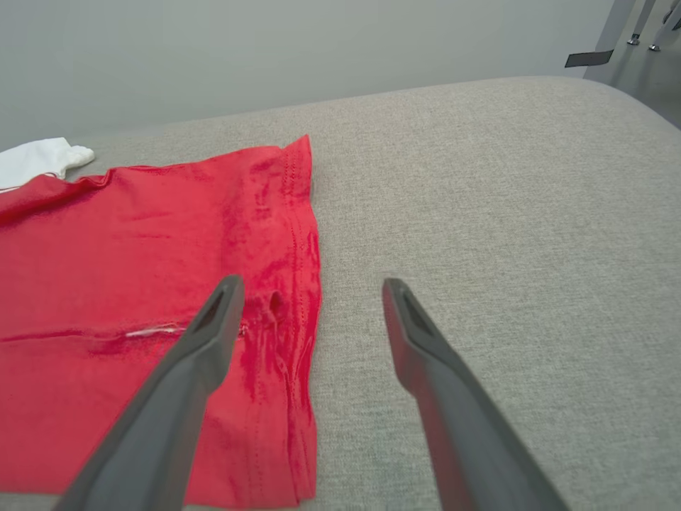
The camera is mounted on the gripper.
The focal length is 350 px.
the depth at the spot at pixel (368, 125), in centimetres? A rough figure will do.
That's 32 centimetres.
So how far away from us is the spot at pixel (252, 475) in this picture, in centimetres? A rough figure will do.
Approximately 14 centimetres.
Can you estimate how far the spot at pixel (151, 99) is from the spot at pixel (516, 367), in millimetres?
roughly 637 millimetres
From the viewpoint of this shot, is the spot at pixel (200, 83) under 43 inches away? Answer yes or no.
Yes
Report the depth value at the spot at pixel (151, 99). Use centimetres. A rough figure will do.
About 55 centimetres from the camera.
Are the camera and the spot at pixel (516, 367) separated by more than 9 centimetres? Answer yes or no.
Yes
